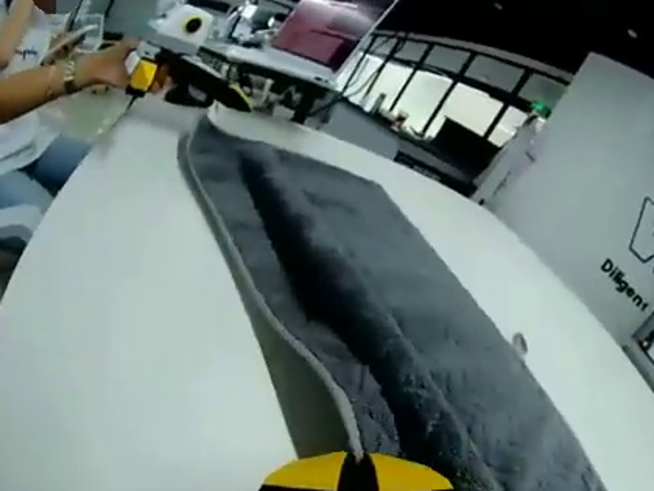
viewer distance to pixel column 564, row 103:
2.17 m
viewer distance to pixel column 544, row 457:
0.16 m
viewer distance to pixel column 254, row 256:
0.22 m
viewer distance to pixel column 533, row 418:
0.20 m
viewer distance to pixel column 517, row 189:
2.50 m
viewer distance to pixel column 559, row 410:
0.23 m
